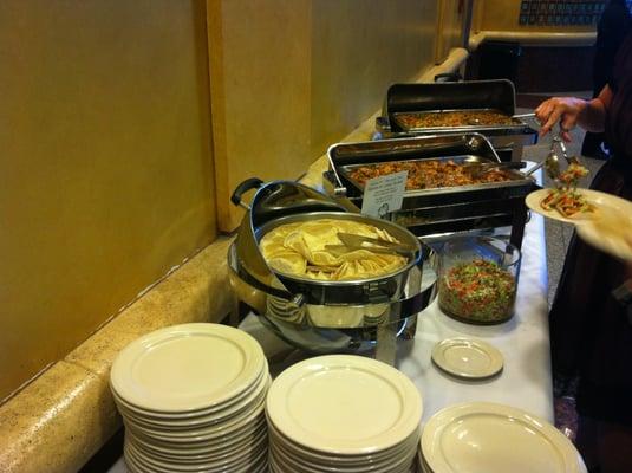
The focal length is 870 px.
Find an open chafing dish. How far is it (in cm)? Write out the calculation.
Location: (437, 200)
Edge pixels: (328, 157), (525, 205)
Size in pixels = sqrt((525 - 328)**2 + (205 - 157)**2) = 203 px
Actual size ~ 55.0 cm
Depth = focal length * actual size / size in pixels = 870 * 55.0 / 203 = 235.7 cm
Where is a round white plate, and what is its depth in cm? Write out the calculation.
Location: (344, 405)
Edge pixels: (267, 400), (421, 409)
Size in pixels = sqrt((421 - 267)**2 + (409 - 400)**2) = 154 px
Actual size ~ 29.6 cm
Depth = focal length * actual size / size in pixels = 870 * 29.6 / 154 = 167.2 cm
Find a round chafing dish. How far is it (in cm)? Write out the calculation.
Location: (316, 297)
Edge pixels: (238, 233), (412, 323)
Size in pixels = sqrt((412 - 238)**2 + (323 - 233)**2) = 196 px
Actual size ~ 41.8 cm
Depth = focal length * actual size / size in pixels = 870 * 41.8 / 196 = 185.5 cm
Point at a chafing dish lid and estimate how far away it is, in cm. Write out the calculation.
Location: (451, 96)
Edge pixels: (386, 98), (514, 95)
Size in pixels = sqrt((514 - 386)**2 + (98 - 95)**2) = 128 px
Actual size ~ 50.3 cm
Depth = focal length * actual size / size in pixels = 870 * 50.3 / 128 = 341.9 cm
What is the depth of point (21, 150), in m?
1.724
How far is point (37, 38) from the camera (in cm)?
171.7
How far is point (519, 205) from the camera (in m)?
2.380
